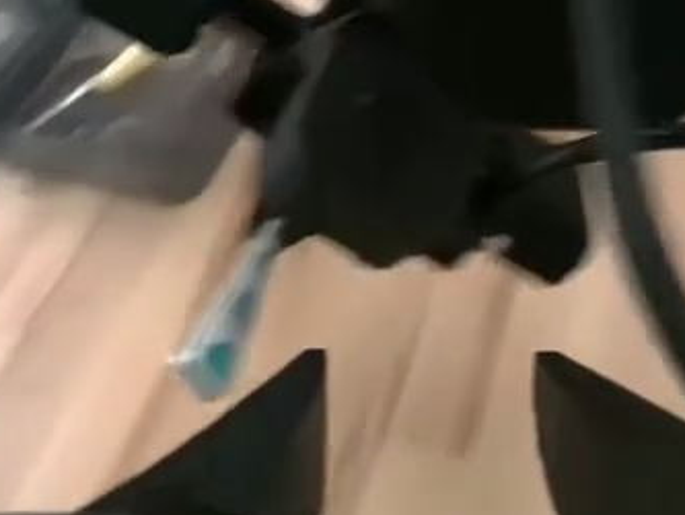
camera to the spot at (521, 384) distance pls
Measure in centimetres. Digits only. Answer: 33.0
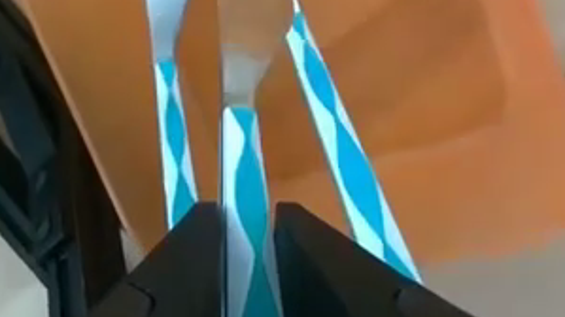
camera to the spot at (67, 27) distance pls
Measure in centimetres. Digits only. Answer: 18.4
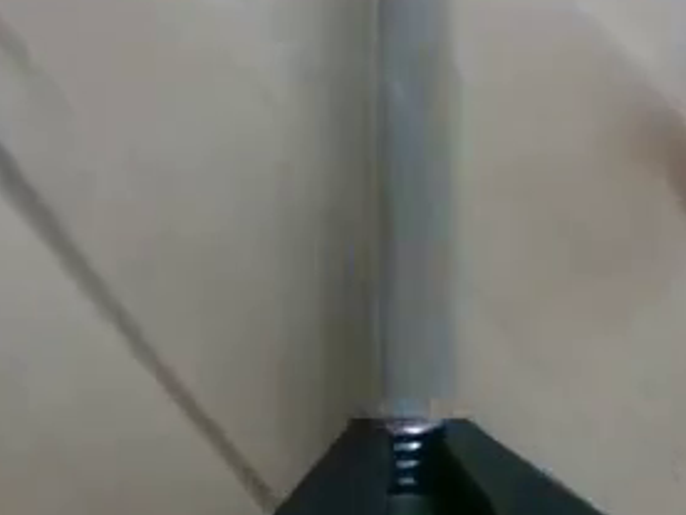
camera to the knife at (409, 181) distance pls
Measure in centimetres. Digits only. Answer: 12.7
